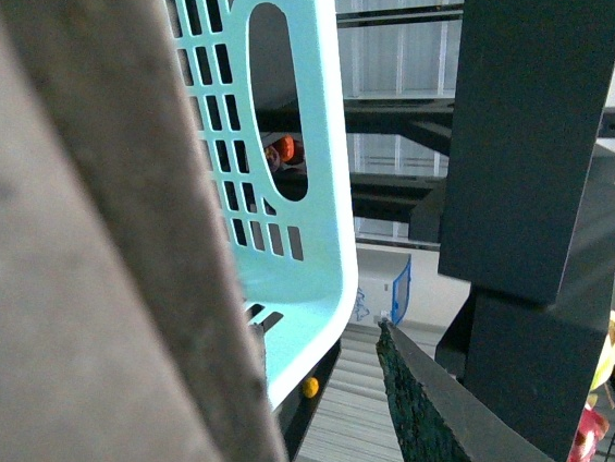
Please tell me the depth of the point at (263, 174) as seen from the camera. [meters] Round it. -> 0.26 m
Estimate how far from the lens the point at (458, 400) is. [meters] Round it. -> 0.07 m
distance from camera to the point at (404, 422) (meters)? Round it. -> 0.08 m
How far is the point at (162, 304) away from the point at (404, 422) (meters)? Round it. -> 0.05 m
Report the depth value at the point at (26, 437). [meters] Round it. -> 0.05 m
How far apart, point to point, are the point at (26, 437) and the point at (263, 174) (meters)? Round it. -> 0.22 m
